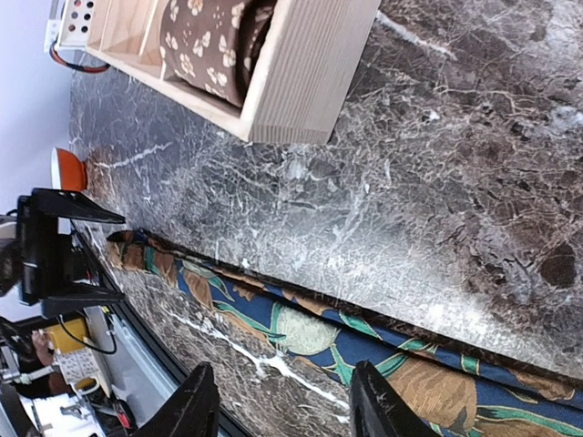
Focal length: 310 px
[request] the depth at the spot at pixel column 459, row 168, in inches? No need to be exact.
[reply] Approximately 4 inches.
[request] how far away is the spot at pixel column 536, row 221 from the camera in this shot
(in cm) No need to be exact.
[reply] Approximately 9 centimetres.
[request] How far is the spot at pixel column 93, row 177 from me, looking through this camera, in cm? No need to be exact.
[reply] Approximately 45 centimetres.
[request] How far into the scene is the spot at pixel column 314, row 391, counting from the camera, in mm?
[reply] Approximately 182 millimetres.
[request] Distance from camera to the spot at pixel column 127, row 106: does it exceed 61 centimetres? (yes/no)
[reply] No.
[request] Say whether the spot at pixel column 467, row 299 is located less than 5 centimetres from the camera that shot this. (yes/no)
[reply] No.
